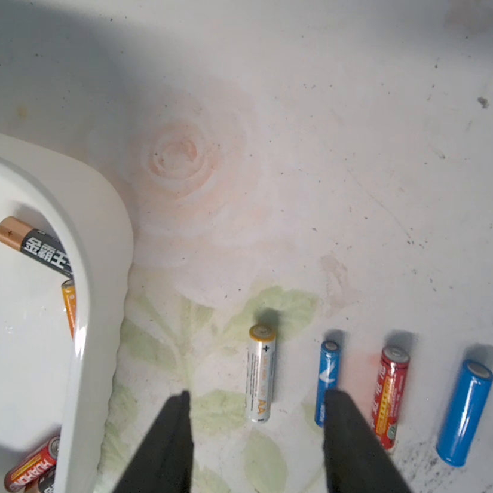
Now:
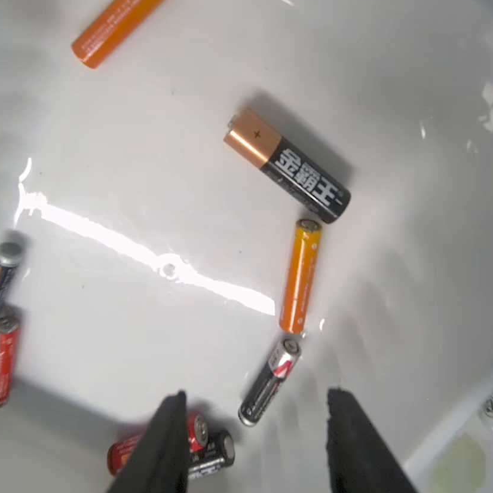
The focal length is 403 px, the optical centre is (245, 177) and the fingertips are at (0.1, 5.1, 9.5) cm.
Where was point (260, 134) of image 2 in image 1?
[13, 232]
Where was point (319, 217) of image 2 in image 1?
[68, 277]
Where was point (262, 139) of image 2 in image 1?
[15, 234]
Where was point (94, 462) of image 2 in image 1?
out of view
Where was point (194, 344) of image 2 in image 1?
[40, 381]
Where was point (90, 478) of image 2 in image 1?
out of view
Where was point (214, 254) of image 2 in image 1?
[30, 313]
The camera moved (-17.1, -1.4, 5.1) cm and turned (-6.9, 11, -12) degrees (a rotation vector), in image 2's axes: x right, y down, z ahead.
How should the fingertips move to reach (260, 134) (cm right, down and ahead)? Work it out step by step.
Match in image 1: (13, 232)
Lens distortion: small
With the camera's turn undone = (13, 232) rotated by (6.9, -11, 12) degrees = (-106, 122)
Parallax in x = -106 - 260 = -366 px
Pixels from centre = -106 - 245 = -351 px
Depth = (focal length * move right - pixels from centre * move ahead) / parallax = (403 * (-17.1) - (-351) * 5.1) / (-366) = (-6891.3 - (-1790.1)) / (-366) = -5101.2 / (-366) = 13.9 cm
Right of the camera = (x - centre x) * depth / focal length = (260 - 245) * 13.9 / 403 = 0.5 cm
Down from the camera = (y - centre y) * depth / focal length = (134 - 177) * 13.9 / 403 = -1.5 cm
From the fingertips = (right, down, depth) - fingertips = (0.5, -1.5, 13.9) - (0.1, 5.1, 9.5) = (0.4, -6.6, 4.4) cm
Would closing now pinch that exact spot? no
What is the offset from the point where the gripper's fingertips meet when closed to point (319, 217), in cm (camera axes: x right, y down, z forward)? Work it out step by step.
Match in image 1: (68, 277)
Lens distortion: small
With the camera's turn undone = (68, 277) rotated by (6.9, -11, 12) degrees = (-44, 185)
Parallax in x = -44 - 319 = -363 px
Pixels from centre = -44 - 245 = -289 px
Depth = (focal length * move right - pixels from centre * move ahead) / parallax = (403 * (-17.1) - (-289) * 5.1) / (-363) = (-6891.3 - (-1473.9)) / (-363) = -5417.4 / (-363) = 14.9 cm
Right of the camera = (x - centre x) * depth / focal length = (319 - 245) * 14.9 / 403 = 2.7 cm
Down from the camera = (y - centre y) * depth / focal length = (217 - 177) * 14.9 / 403 = 1.5 cm
From the fingertips = (right, down, depth) - fingertips = (2.7, 1.5, 14.9) - (0.1, 5.1, 9.5) = (2.6, -3.6, 5.4) cm
Would closing now pinch that exact spot? no
